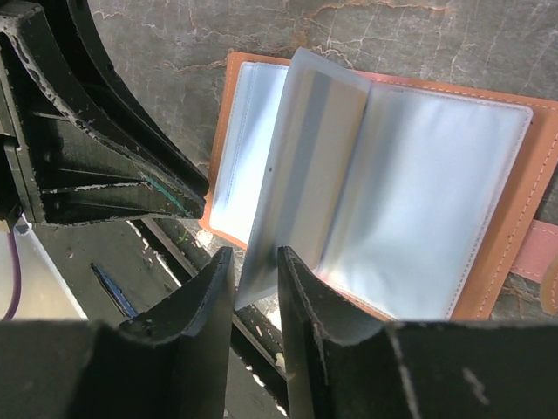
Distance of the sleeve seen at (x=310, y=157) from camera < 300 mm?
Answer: yes
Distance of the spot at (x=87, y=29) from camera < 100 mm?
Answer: no
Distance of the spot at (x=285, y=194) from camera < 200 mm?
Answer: yes
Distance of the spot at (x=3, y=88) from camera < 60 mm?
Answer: no
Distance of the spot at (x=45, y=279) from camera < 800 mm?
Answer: yes
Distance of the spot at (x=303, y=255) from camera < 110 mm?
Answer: no
